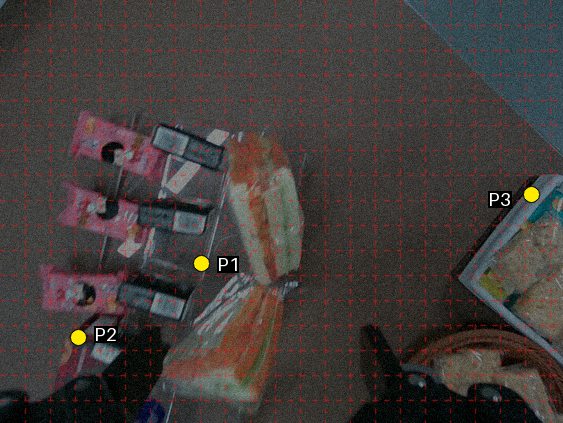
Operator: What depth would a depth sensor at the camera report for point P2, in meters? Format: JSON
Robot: {"answer_m": 0.400}
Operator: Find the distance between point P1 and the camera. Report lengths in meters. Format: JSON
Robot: {"answer_m": 0.501}
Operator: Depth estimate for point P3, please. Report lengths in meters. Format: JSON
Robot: {"answer_m": 0.485}
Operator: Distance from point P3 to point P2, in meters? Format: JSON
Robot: {"answer_m": 0.632}
